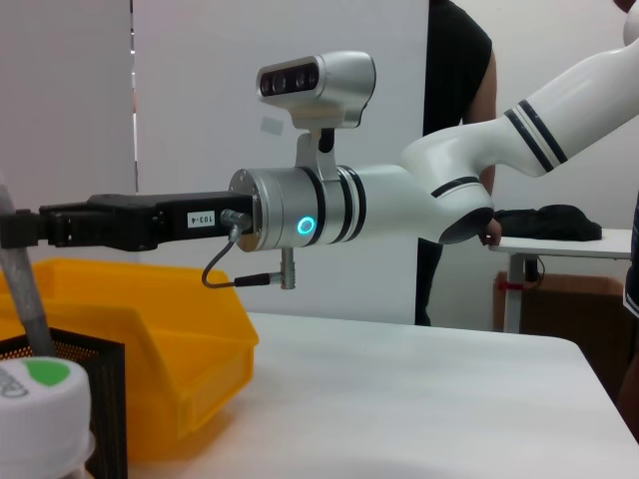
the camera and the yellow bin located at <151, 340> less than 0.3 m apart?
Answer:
No.
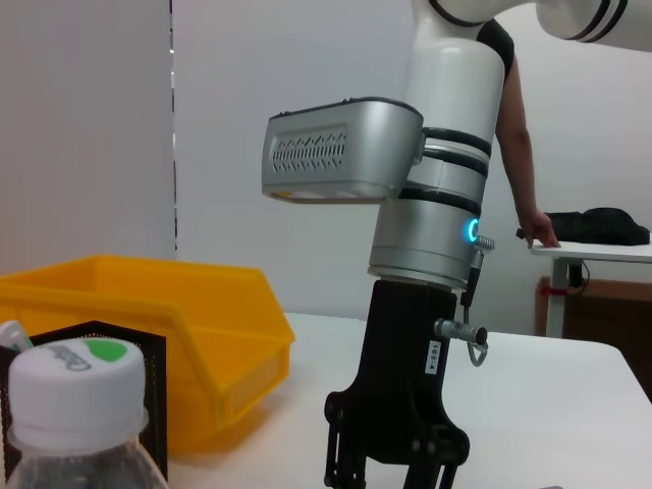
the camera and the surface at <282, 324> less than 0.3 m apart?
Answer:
No.
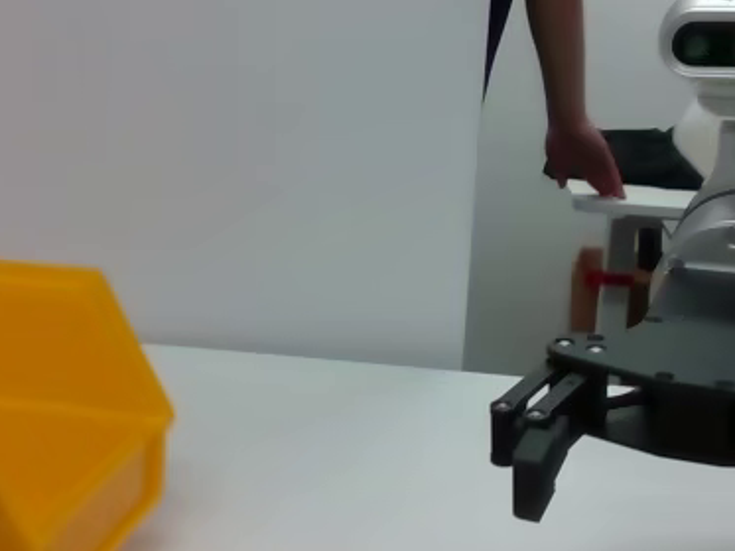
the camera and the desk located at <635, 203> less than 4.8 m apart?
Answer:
Yes.
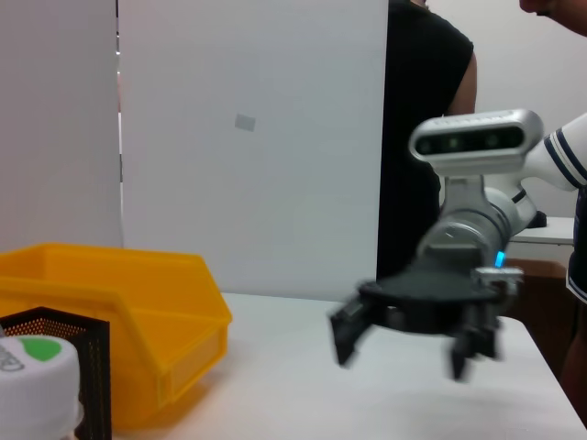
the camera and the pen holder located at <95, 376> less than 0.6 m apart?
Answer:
Yes.
